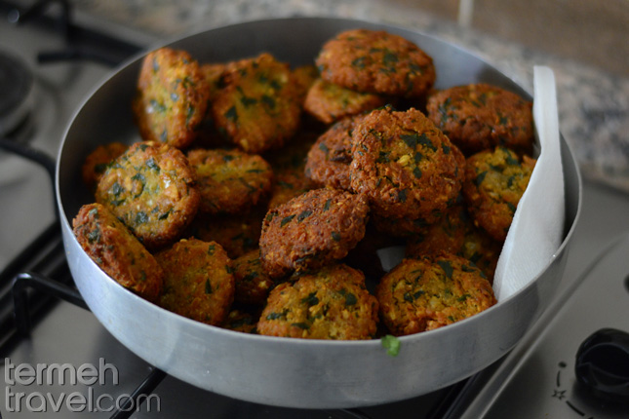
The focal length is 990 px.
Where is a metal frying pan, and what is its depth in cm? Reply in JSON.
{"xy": [291, 357], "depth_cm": 45.9}
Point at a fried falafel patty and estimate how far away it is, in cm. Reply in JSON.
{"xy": [322, 307], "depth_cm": 50.0}
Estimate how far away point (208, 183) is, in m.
0.575
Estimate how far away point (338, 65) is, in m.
0.595
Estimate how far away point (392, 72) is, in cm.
58.6
